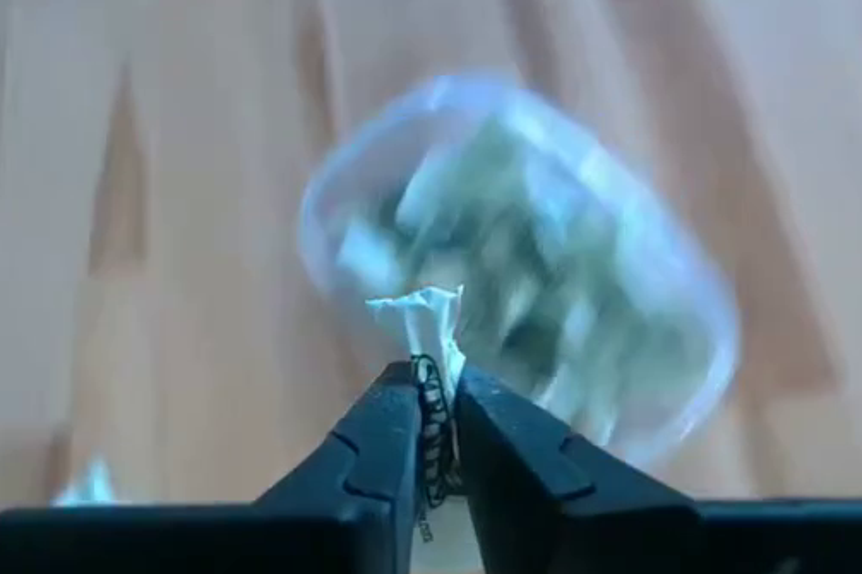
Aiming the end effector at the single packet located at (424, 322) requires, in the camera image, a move up.
